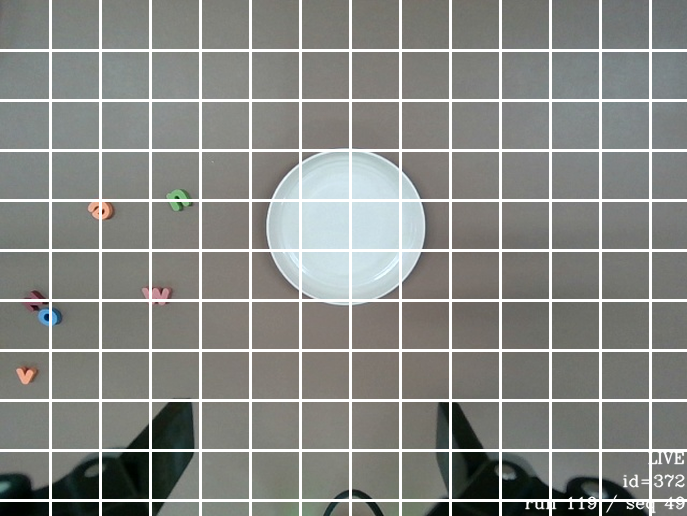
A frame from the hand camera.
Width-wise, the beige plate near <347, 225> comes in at 19.9 centimeters.
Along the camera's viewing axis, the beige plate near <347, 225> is 53.6 centimeters out.
